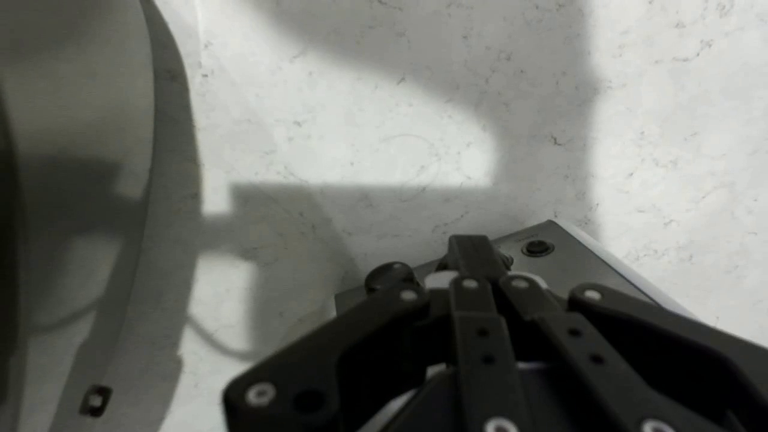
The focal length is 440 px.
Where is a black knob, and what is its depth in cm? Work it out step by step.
Location: (396, 270)
Opposite edges: (364, 281), (412, 270)
Span in the image = sqrt((412 - 364)**2 + (281 - 270)**2) = 49 px
Physical span ~ 2.4 cm
Distance = focal length * physical span / span in the image = 440 * 2.4 / 49 = 21.6 cm
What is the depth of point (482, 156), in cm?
25.2
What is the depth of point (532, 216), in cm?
27.5
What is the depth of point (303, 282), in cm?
26.3
